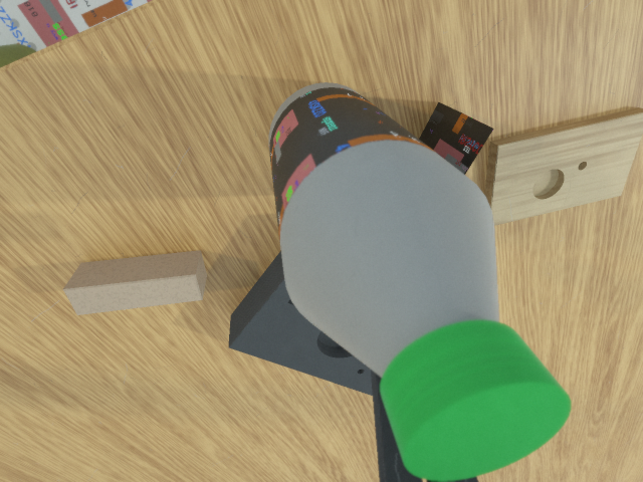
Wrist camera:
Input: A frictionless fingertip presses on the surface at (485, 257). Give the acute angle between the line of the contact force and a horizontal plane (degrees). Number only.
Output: 29
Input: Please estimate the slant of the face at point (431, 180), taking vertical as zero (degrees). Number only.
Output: 29
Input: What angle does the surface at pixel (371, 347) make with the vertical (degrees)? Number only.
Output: 29
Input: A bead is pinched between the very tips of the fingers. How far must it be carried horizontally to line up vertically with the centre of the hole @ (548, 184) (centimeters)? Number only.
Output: 14
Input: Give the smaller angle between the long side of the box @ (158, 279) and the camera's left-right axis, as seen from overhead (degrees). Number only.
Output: 1
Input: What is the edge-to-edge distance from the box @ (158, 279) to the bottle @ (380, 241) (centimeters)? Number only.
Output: 7
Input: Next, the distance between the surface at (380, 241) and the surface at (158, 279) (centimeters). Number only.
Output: 16
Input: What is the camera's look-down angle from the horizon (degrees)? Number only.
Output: 56
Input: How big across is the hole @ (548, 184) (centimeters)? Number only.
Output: 2
